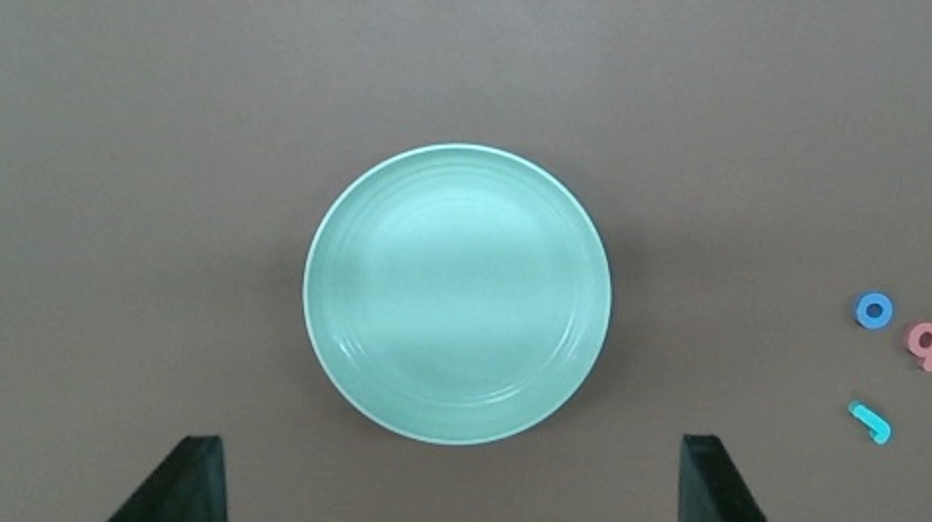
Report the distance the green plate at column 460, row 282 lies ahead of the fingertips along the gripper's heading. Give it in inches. 13.7 in
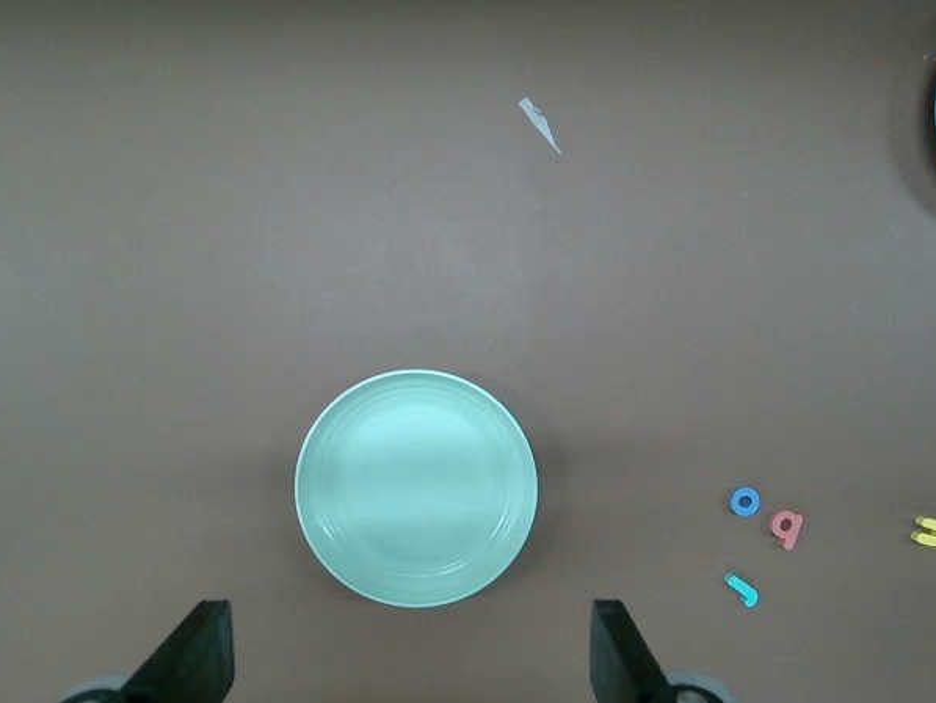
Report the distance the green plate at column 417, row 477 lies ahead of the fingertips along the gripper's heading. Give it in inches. 13.7 in
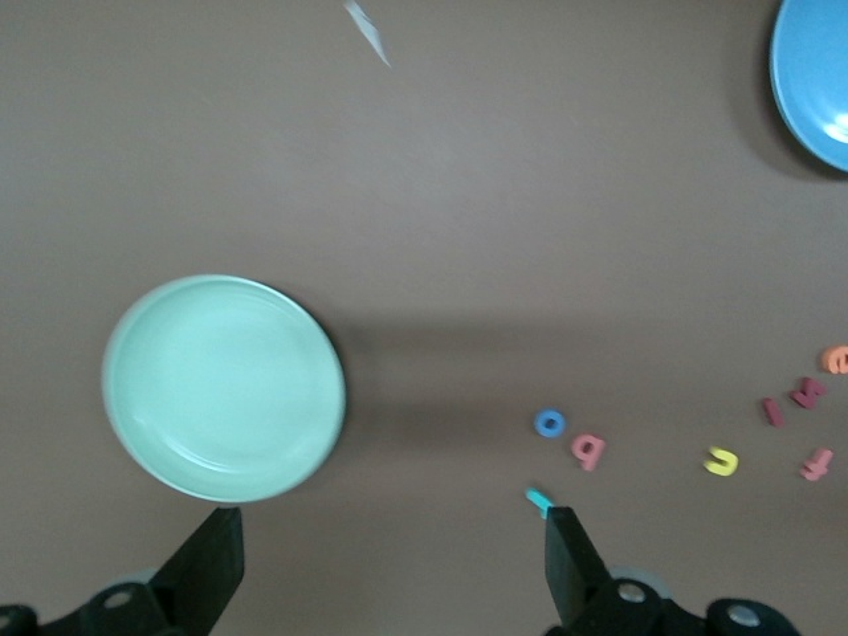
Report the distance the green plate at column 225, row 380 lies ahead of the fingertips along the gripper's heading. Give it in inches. 11.3 in
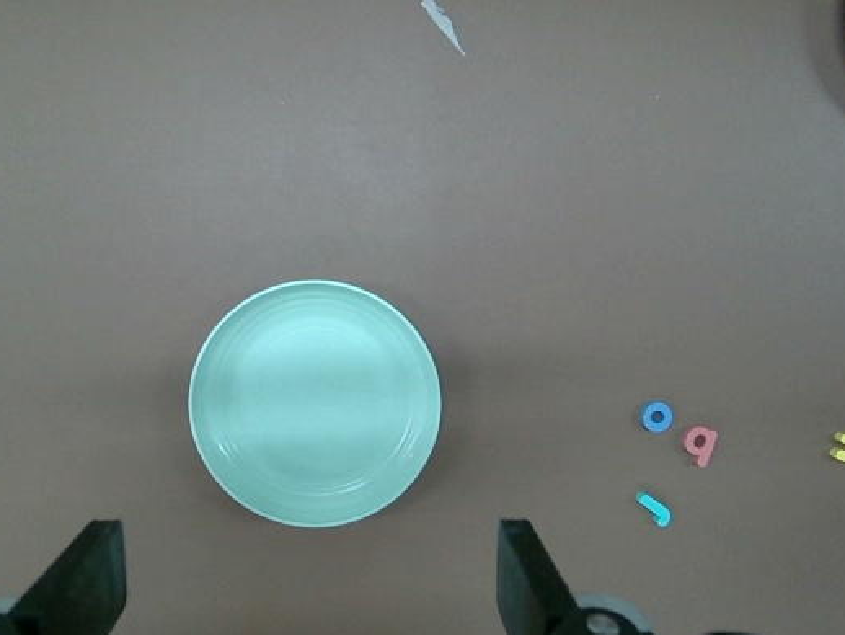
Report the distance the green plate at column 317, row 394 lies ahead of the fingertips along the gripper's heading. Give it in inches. 13.7 in
